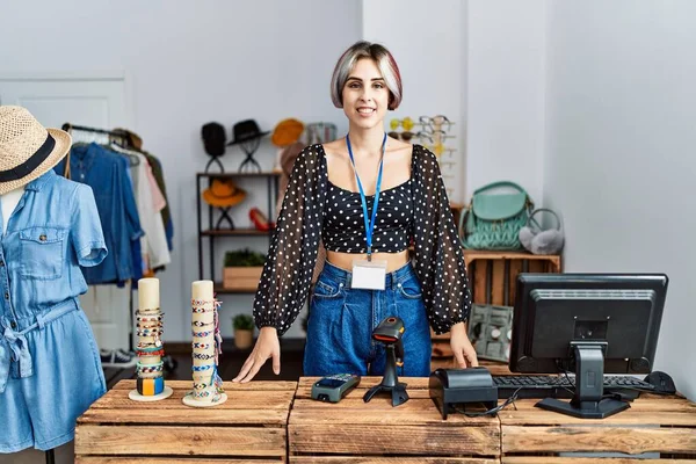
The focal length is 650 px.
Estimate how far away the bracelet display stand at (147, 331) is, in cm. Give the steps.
Edge pixels: (150, 277), (150, 401)
Real size ≈ 32.4 cm
Size in pixels = 401 − 277 = 124 px
Depth = focal length × real size / size in pixels = 650 × 32.4 / 124 = 169.8 cm
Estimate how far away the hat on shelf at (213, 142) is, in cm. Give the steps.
Edge pixels: (213, 121), (213, 158)
Real size ≈ 31.0 cm
Size in pixels = 158 − 121 = 37 px
Depth = focal length × real size / size in pixels = 650 × 31.0 / 37 = 544.6 cm
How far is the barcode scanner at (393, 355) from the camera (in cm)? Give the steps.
Edge pixels: (402, 322), (391, 404)
Real size ≈ 21.3 cm
Size in pixels = √((402 − 391)² + (404 − 322)²) = 83 px
Depth = focal length × real size / size in pixels = 650 × 21.3 / 83 = 166.8 cm
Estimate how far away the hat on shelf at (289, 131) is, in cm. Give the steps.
Edge pixels: (271, 132), (302, 132)
Real size ≈ 26.0 cm
Size in pixels = 302 − 271 = 31 px
Depth = focal length × real size / size in pixels = 650 × 26.0 / 31 = 545.2 cm
